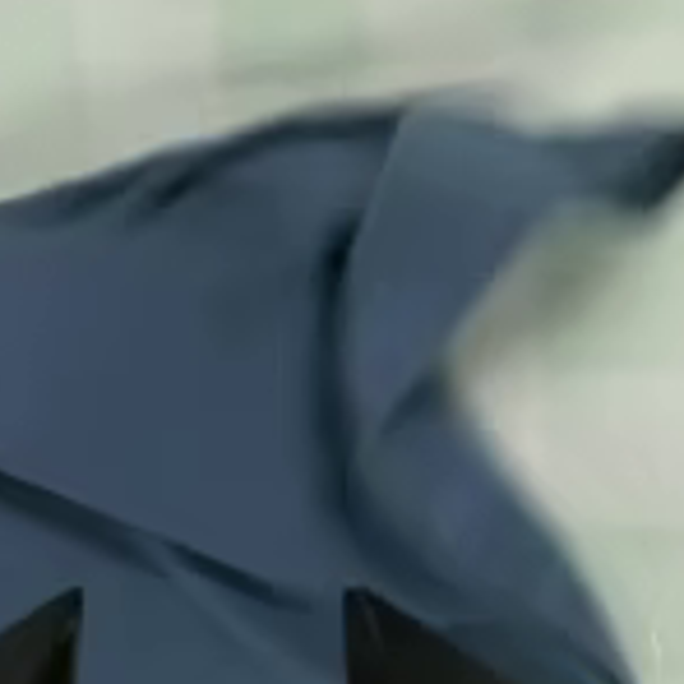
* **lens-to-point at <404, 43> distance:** 29 cm
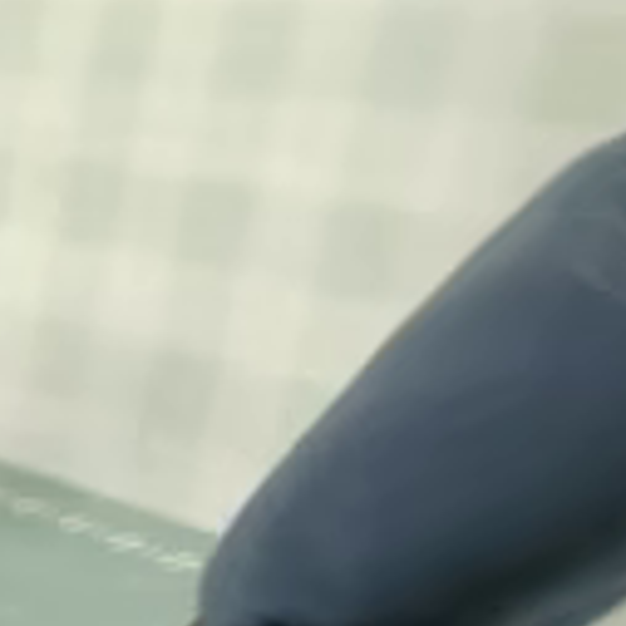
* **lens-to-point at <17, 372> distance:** 60 cm
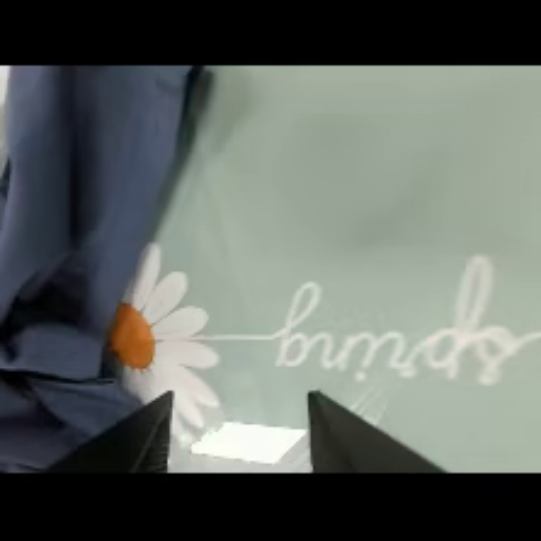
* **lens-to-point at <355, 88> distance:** 20 cm
